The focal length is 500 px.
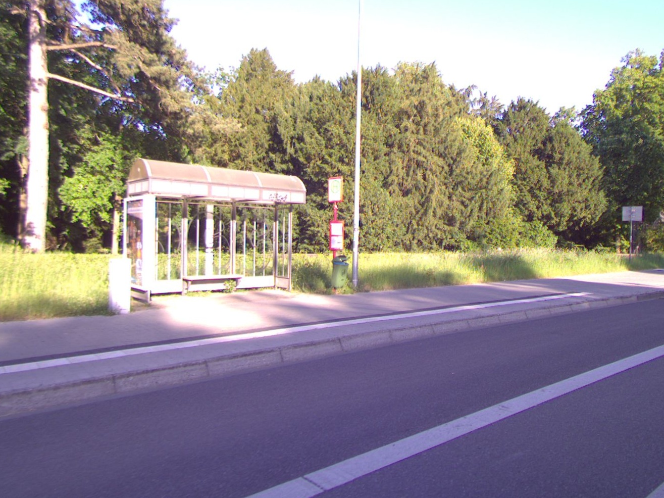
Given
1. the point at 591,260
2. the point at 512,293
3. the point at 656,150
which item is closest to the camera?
the point at 512,293

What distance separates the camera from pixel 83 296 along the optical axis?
9765mm

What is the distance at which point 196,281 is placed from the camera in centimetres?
1247

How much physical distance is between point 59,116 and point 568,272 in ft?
143

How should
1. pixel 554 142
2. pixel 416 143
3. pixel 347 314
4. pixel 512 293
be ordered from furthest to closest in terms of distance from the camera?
pixel 554 142, pixel 416 143, pixel 512 293, pixel 347 314

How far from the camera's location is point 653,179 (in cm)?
5779

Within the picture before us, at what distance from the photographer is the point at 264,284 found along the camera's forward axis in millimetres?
13701

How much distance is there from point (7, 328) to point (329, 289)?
23.2 feet

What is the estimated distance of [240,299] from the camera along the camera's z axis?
11.3 m

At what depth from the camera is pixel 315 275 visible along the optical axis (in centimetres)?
1398

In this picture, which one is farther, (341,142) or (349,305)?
(341,142)

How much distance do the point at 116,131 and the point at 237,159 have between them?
31.4ft

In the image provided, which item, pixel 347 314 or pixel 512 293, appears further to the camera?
pixel 512 293

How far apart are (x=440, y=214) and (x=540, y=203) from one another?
1201 centimetres

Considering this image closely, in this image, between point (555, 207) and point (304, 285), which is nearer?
point (304, 285)

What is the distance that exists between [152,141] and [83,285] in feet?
87.3

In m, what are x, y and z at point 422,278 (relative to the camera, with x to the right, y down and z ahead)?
(2.79, 0.87, 15.29)

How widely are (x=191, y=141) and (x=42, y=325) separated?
26315mm

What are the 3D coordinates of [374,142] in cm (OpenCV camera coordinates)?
(339, -804, 3920)

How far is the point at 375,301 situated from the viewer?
36.5 ft

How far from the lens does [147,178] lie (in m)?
10.3

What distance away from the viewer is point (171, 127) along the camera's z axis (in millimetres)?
31214

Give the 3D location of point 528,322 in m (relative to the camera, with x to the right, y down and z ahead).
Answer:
(3.66, 1.32, 9.17)
